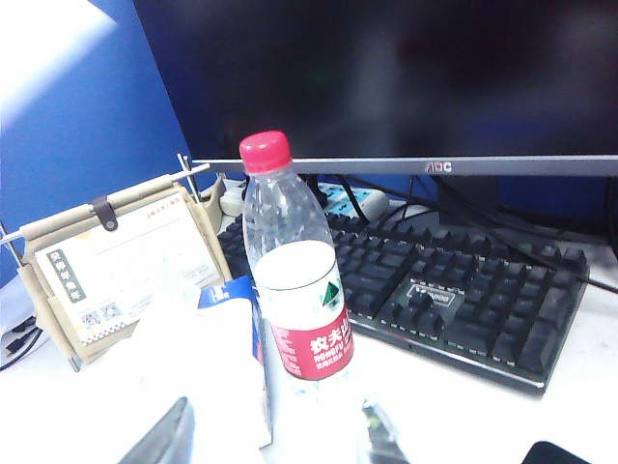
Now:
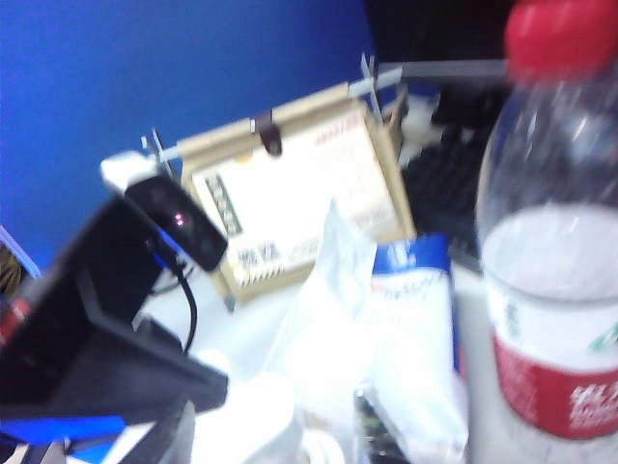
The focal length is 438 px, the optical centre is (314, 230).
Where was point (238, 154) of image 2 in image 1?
[78, 232]
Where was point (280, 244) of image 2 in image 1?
[120, 303]
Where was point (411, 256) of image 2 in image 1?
[226, 292]
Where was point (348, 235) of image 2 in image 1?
[177, 283]
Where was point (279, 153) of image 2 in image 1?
[115, 228]
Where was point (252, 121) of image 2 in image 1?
[90, 206]
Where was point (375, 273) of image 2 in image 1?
[199, 307]
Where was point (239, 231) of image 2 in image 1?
[82, 298]
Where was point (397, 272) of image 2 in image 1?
[216, 304]
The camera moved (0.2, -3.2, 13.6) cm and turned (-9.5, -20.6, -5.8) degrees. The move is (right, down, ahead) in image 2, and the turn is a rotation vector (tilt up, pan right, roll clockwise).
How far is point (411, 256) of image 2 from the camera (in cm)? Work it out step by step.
Match in image 1: (226, 292)
Lens distortion: small
Without the rotation = (226, 292) rotated by (9.5, 20.6, 5.8) degrees = (383, 217)
Parallax in y = 217 - 256 = -39 px
Pixels from centre = 217 - 230 = -13 px
Depth = (focal length × move down - pixels from centre × move ahead) / parallax = (438 × (-3.2) - (-13) × 13.6) / (-39) = (-1401.6 - (-176.8)) / (-39) = -1224.8 / (-39) = 31.4 cm
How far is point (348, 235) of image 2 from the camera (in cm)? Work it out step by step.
Match in image 1: (177, 283)
Lens distortion: small
Without the rotation = (177, 283) rotated by (9.5, 20.6, 5.8) degrees = (338, 203)
Parallax in y = 203 - 235 = -32 px
Pixels from centre = 203 - 230 = -27 px
Depth = (focal length × move down - pixels from centre × move ahead) / parallax = (438 × (-3.2) - (-27) × 13.6) / (-32) = (-1401.6 - (-367.2)) / (-32) = -1034.4 / (-32) = 32.3 cm
